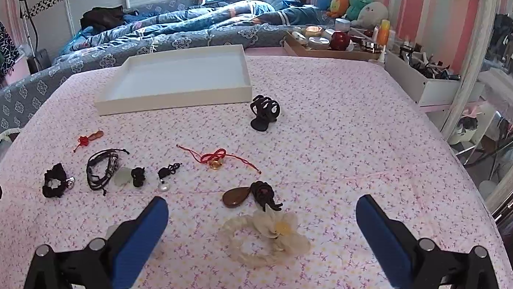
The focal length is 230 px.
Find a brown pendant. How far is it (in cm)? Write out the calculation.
Pixel: (236, 195)
Opposite edges: (223, 203), (250, 189)
Size in pixels = √((250 − 223)² + (203 − 189)²) = 30 px
Physical size ≈ 3.7 cm
Distance from the camera = focal length × physical size ÷ size in pixels = 230 × 3.7 ÷ 30 = 28.4 cm
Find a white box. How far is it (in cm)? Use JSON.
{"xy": [426, 87], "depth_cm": 55.9}
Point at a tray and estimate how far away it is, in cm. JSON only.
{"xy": [175, 103], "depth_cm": 40.3}
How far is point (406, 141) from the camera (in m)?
0.353
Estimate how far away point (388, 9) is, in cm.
93.8
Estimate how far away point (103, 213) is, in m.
0.232
